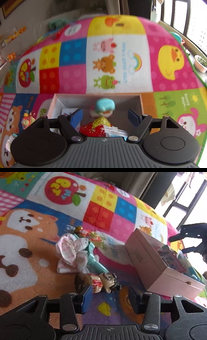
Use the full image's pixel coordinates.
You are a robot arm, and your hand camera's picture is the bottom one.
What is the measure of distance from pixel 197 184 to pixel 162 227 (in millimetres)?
2652

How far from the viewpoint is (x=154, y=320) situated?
2.59 inches

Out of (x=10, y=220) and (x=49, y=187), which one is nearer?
(x=10, y=220)

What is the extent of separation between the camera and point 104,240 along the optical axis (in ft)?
1.250

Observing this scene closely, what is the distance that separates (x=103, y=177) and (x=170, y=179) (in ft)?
1.978

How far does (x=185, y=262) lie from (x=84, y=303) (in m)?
0.360

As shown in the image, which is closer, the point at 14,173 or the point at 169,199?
the point at 14,173

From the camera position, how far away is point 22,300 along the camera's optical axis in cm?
12.6

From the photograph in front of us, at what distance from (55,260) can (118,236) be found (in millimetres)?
307

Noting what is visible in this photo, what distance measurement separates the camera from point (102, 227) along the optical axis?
0.460 meters

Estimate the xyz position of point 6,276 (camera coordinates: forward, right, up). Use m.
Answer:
(0.135, -0.117, -0.024)

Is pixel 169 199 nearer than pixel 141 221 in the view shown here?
No

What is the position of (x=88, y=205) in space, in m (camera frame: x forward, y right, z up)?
(0.449, -0.053, 0.170)

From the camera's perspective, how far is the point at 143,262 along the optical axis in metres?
0.312

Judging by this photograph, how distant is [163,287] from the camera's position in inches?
10.74

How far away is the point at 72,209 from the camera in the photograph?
42.0 centimetres

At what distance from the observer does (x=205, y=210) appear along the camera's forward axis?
206.7 centimetres
